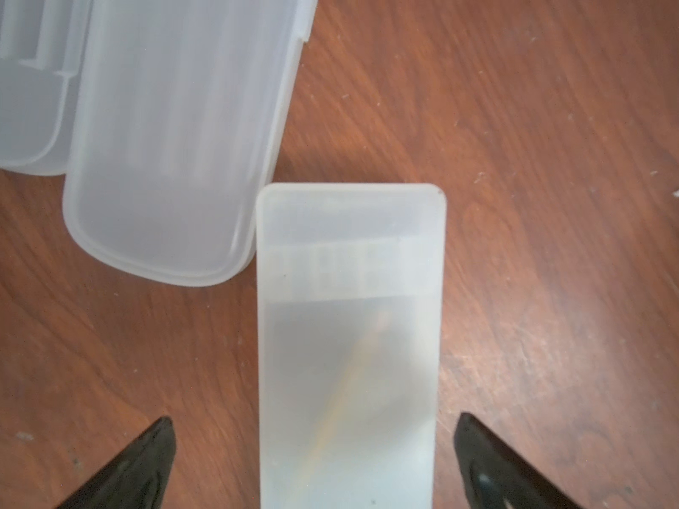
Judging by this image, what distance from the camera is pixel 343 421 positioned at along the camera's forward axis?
0.379 feet

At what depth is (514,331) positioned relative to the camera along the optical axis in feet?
0.448

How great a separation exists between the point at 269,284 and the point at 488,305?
9.9 cm

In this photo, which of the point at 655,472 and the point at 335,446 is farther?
the point at 655,472

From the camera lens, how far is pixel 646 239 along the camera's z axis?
0.138m

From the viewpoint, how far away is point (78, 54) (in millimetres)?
109

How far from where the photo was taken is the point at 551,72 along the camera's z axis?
131 mm

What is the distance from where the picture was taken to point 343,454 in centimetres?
11.6

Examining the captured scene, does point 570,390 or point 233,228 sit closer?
point 233,228

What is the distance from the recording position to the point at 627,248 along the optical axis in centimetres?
13.7

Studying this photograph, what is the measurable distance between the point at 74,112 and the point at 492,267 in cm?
18.8

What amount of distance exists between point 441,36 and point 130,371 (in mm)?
197

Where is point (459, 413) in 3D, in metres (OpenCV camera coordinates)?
(0.056, 0.070, 0.137)

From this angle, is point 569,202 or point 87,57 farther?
point 569,202

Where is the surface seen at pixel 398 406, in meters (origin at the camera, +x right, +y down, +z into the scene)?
(0.024, 0.058, 0.117)

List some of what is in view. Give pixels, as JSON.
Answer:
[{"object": "frosted case", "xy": [350, 330]}]

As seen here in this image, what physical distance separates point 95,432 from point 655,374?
0.265 metres

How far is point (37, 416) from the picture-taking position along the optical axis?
0.125 m
